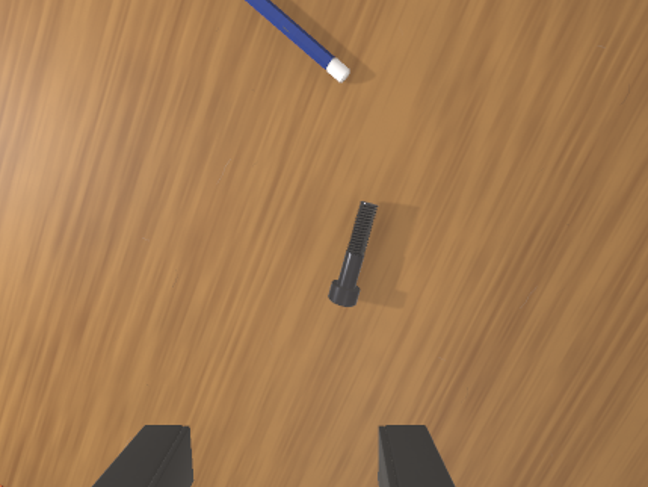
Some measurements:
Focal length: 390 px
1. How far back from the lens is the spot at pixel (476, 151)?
23.6cm
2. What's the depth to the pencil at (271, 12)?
21.7cm
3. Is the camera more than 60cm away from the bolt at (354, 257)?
no
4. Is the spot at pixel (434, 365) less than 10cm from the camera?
no
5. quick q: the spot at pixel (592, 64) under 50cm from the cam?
yes
